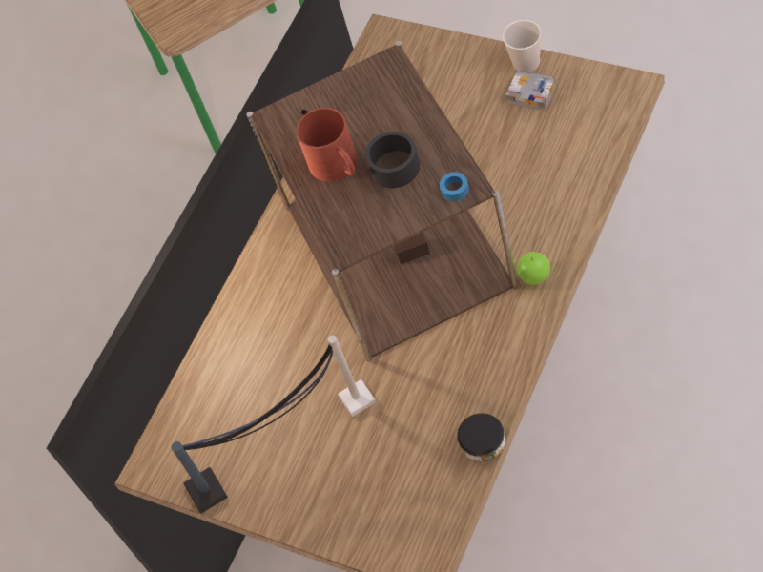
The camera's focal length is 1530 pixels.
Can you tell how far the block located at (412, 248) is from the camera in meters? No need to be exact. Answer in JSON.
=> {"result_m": 3.0}
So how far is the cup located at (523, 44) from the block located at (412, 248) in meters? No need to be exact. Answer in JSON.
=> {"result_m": 0.6}
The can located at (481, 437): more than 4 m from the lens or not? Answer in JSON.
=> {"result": false}
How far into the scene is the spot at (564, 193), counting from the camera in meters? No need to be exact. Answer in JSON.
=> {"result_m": 3.1}
